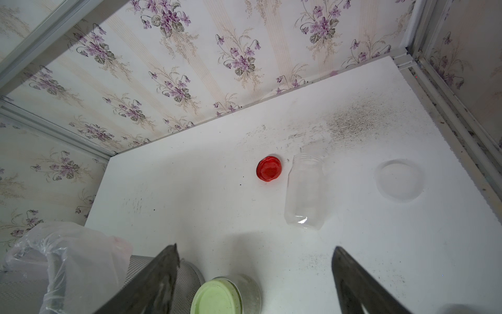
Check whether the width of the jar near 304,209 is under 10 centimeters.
yep
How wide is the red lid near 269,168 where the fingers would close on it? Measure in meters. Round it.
In reality, the red lid near 269,168 is 0.06 meters wide.
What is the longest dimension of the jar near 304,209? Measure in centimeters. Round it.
Based on the photo, the length of the jar near 304,209 is estimated at 15 centimeters.
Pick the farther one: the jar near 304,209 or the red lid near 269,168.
Of the pair the jar near 304,209 and the red lid near 269,168, the one farther out is the red lid.
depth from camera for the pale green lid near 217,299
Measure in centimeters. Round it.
The camera is separated from the pale green lid near 217,299 by 27 centimeters.
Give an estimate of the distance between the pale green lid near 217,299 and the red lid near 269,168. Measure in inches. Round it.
The vector from the pale green lid near 217,299 to the red lid near 269,168 has a length of 10 inches.
